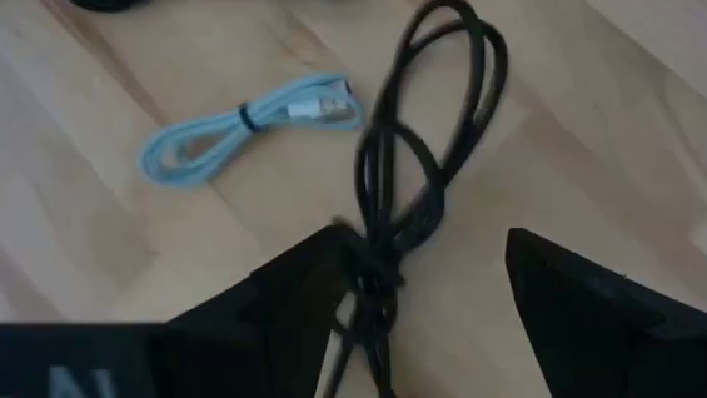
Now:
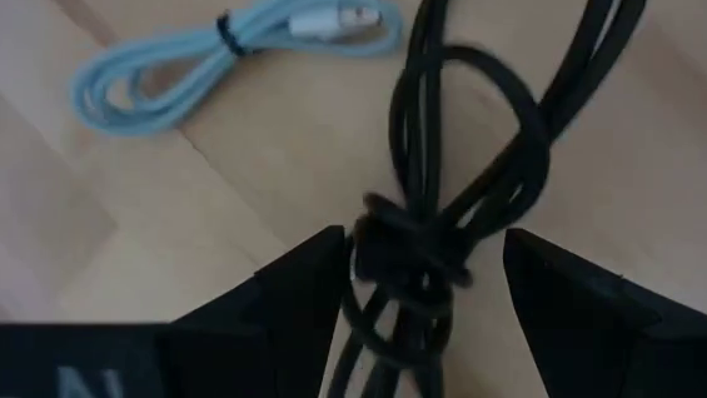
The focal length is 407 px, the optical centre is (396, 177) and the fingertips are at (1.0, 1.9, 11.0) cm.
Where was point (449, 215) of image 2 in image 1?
[389, 236]
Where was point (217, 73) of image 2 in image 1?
[237, 142]
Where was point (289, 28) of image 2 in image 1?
[288, 113]
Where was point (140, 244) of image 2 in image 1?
[173, 269]
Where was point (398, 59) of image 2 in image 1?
[363, 132]
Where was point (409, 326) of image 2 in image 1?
[365, 315]
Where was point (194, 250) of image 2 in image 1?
[213, 274]
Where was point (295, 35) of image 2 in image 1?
[292, 118]
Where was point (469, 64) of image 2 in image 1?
[403, 138]
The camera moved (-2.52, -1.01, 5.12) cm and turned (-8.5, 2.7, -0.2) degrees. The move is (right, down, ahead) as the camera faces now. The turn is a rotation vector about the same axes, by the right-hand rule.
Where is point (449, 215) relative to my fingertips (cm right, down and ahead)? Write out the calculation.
Same point in image 1: (389, 236)
Lens distortion: small
Without the rotation = (389, 236) rotated by (8.5, -2.7, 0.2) degrees = (370, 175)
Shift in x = 370 - 449 = -79 px
Pixels from centre = 370 - 396 = -26 px
Depth = (focal length * move right - pixels from centre * move ahead) / shift = (407 * (-2.52) - (-26) * 5.12) / (-79) = (-1025.64 - (-133.12)) / (-79) = -892.52 / (-79) = 11.3 cm
Right of the camera = (x - centre x) * depth / focal length = (449 - 396) * 11.3 / 407 = 1.5 cm
Down from the camera = (y - centre y) * depth / focal length = (215 - 177) * 11.3 / 407 = 1.1 cm
Offset = (right, down, depth) - fingertips = (1.5, 1.1, 11.3) - (1.0, 1.9, 11.0) = (0.5, -0.8, 0.3) cm
Between the fingers? maybe
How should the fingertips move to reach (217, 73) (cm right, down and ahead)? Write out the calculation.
Same point in image 1: (237, 142)
Lens distortion: small
Without the rotation = (237, 142) rotated by (8.5, -2.7, 0.2) degrees = (210, 78)
Shift in x = 210 - 217 = -7 px, too small to triangulate
Depth by eye ≈ 13.9 cm
Right of the camera = (x - centre x) * depth / focal length = (217 - 396) * 13.9 / 407 = -6.1 cm
Down from the camera = (y - centre y) * depth / focal length = (73 - 177) * 13.9 / 407 = -3.6 cm
Offset = (right, down, depth) - fingertips = (-6.1, -3.6, 13.9) - (1.0, 1.9, 11.0) = (-7.1, -5.5, 2.9) cm
Between the fingers? no
